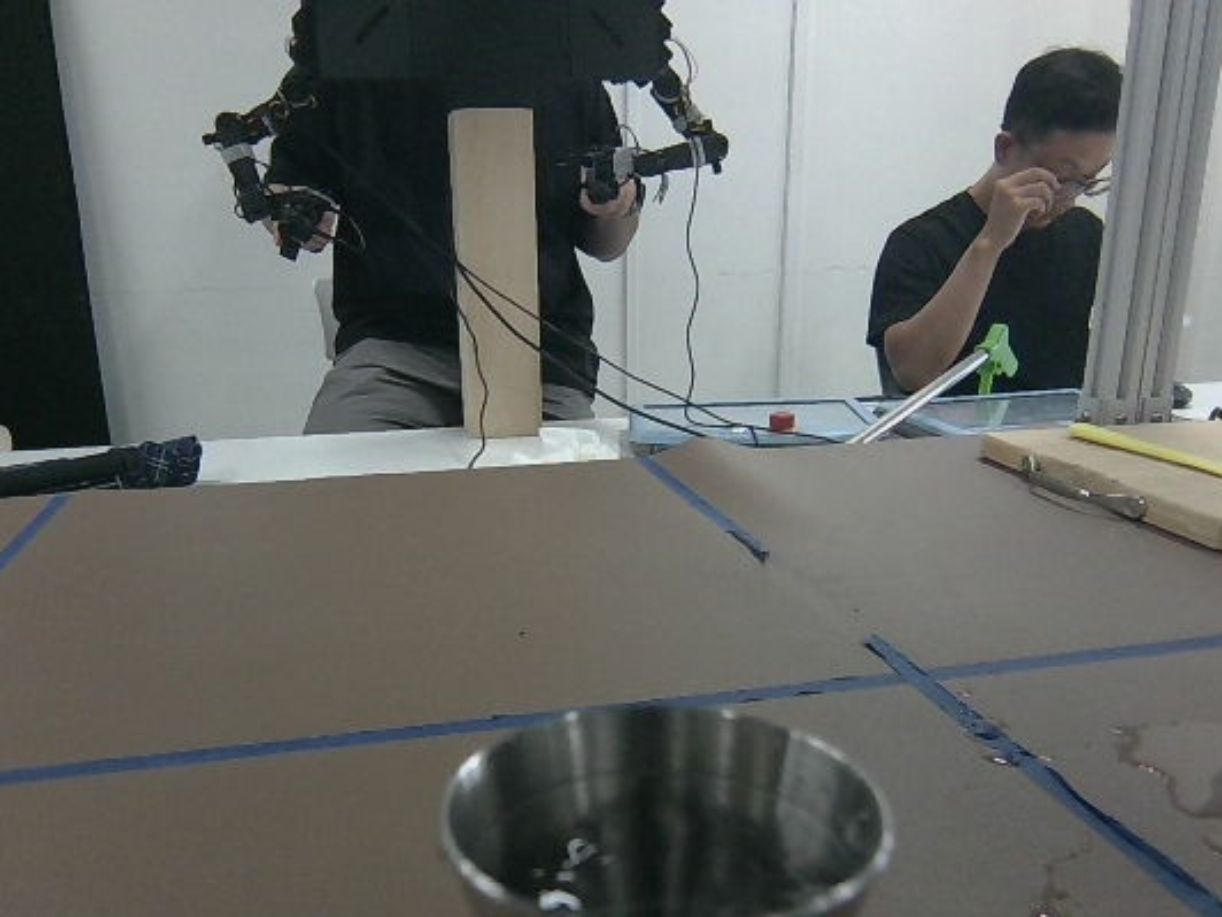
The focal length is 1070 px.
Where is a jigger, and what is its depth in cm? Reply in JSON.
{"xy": [669, 867], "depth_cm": 13.4}
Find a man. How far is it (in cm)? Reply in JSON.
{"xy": [368, 148], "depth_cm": 157.2}
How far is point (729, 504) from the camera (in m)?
0.667
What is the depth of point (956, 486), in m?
0.700
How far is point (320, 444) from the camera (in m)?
1.346
